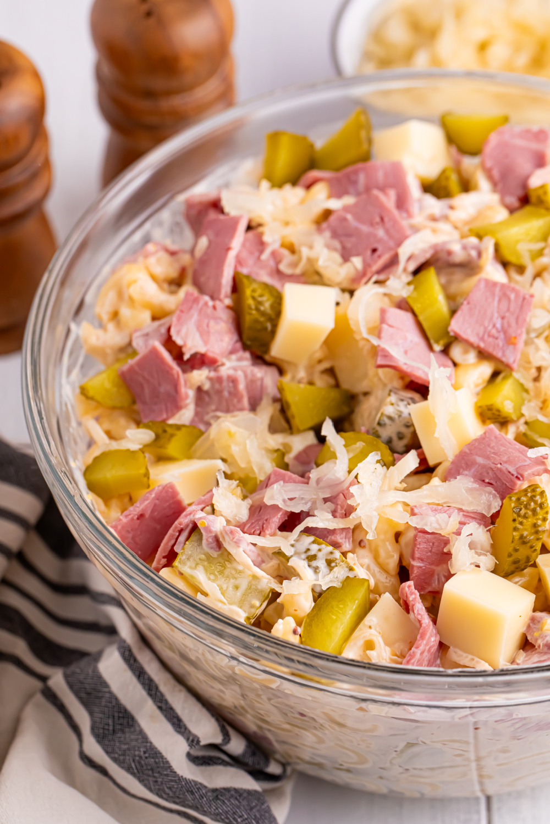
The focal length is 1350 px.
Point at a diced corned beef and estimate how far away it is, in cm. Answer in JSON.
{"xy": [366, 181], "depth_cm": 32.6}
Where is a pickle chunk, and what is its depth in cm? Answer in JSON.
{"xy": [223, 576], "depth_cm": 27.1}
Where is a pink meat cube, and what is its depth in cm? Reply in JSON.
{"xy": [368, 232], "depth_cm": 31.3}
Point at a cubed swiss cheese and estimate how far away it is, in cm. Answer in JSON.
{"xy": [484, 616], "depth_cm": 25.6}
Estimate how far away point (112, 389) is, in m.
0.310
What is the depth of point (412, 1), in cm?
43.5
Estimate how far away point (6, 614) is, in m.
0.332
